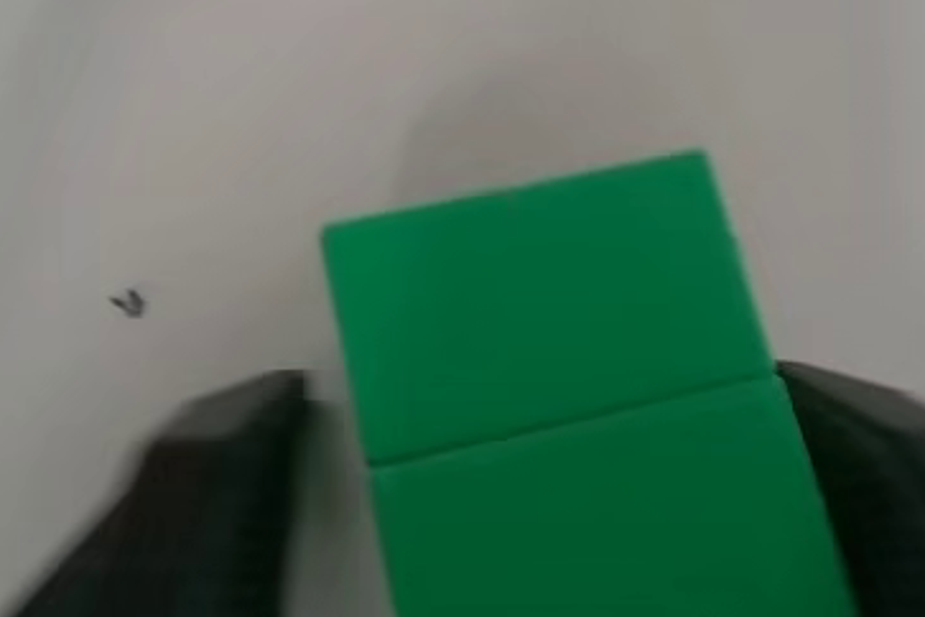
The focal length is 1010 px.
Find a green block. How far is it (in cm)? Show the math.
Location: (566, 299)
Edge pixels: (344, 347), (737, 261)
Span in pixels = sqrt((737 - 344)^2 + (347 - 261)^2) = 402 px
Actual span: about 3.3 cm
Distance = focal length * actual span / span in pixels = 1010 * 3.3 / 402 = 8.3 cm
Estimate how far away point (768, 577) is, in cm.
7.7
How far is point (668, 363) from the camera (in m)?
0.08
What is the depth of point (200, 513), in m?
0.08
